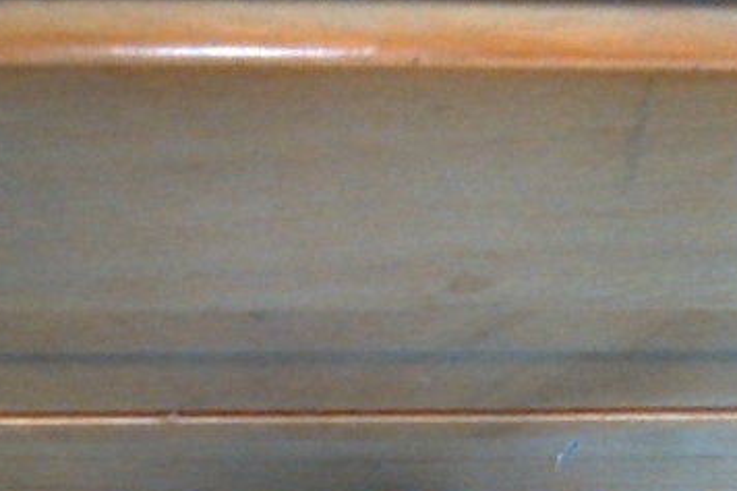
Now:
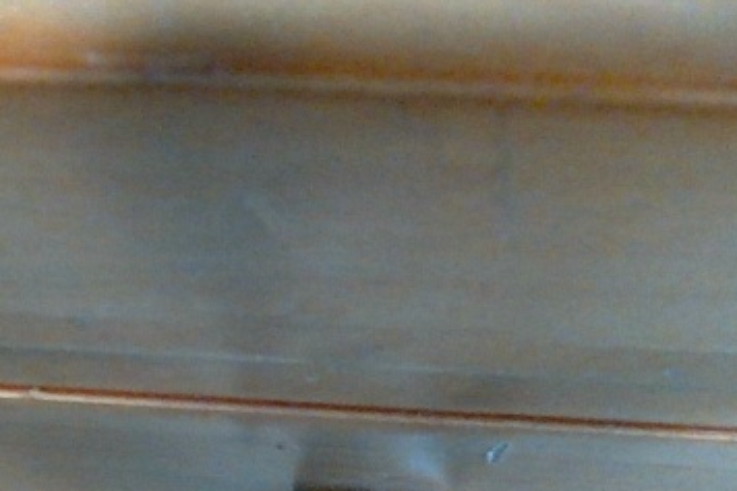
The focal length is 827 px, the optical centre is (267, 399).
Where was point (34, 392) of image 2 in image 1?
moved
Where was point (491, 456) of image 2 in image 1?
moved
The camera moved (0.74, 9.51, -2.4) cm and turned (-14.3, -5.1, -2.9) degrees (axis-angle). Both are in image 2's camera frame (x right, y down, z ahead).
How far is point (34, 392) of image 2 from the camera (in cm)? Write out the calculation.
Same point in image 1: it moved, so can't triangulate
Depth by eye ≈ 7.1 cm
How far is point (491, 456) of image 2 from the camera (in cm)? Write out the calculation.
Same point in image 1: it moved, so can't triangulate
Depth by eye ≈ 7.9 cm
